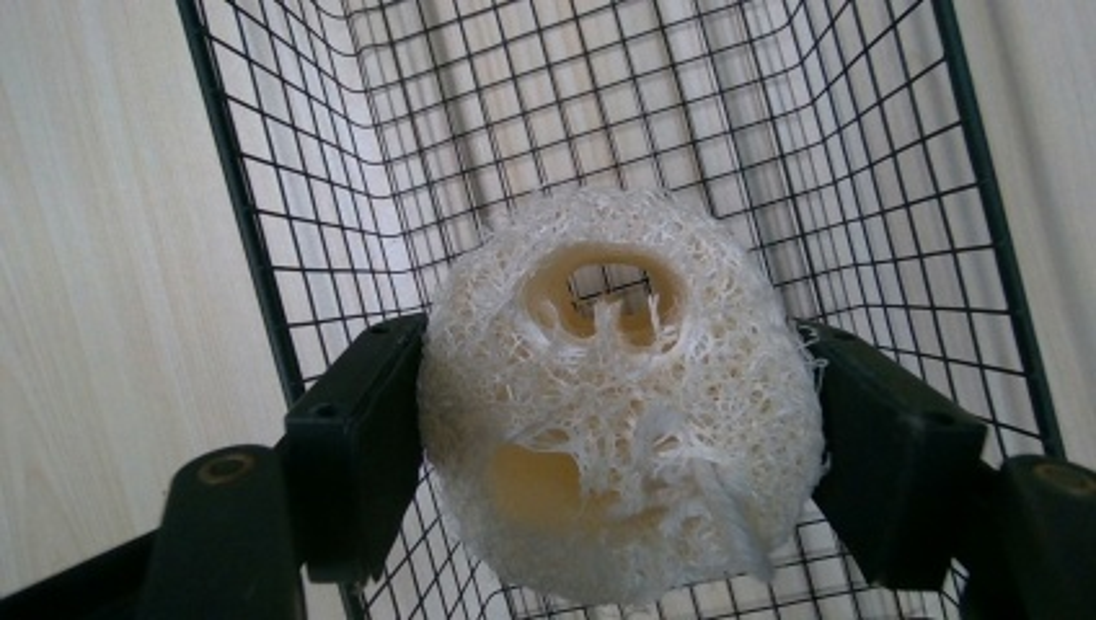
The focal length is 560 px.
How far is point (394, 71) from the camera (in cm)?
19.6
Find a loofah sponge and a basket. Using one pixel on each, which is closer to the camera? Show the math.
Loofah sponge: pixel (621, 427), depth ≈ 7.8 cm
Basket: pixel (409, 112), depth ≈ 19.5 cm
Compare the depths: 7.8 < 19.5
Answer: loofah sponge
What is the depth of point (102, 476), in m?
0.220
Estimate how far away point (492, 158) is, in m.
0.193
